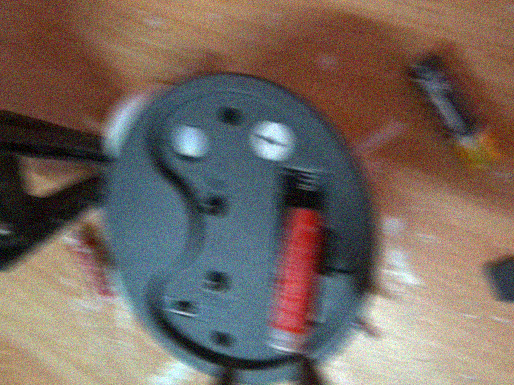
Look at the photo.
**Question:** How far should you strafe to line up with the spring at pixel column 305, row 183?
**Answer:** 1.2 centimeters to the right.

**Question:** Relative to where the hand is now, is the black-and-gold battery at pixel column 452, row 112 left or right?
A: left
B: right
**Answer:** B

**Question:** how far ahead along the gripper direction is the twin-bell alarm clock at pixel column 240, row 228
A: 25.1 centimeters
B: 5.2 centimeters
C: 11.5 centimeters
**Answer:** B

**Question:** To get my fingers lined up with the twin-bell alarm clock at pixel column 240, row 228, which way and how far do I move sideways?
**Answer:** 1.2 centimeters to the left.

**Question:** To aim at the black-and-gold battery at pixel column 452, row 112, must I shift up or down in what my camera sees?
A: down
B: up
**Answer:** B

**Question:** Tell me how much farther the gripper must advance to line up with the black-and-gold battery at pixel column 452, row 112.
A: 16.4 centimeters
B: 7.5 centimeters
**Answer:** B

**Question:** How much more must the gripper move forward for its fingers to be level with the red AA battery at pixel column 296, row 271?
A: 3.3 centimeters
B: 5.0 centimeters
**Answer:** A

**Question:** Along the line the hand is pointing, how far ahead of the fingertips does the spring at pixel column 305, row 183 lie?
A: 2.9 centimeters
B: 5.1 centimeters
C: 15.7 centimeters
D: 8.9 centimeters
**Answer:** B

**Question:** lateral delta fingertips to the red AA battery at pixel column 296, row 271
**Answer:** 0.9 centimeters to the right.

